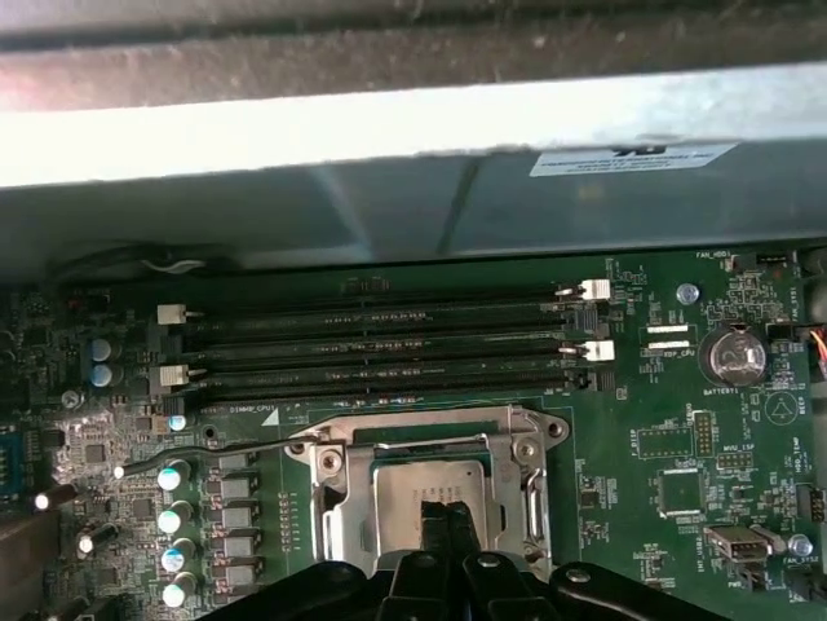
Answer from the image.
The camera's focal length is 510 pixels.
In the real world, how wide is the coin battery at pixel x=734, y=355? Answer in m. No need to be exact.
Something like 0.02 m.
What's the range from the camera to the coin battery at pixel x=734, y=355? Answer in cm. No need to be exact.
Roughly 18 cm from the viewpoint.
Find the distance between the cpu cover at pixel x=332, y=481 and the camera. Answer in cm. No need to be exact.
Its depth is about 18 cm.
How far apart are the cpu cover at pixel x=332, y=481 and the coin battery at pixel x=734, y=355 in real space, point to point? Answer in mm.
Estimated: 151 mm.
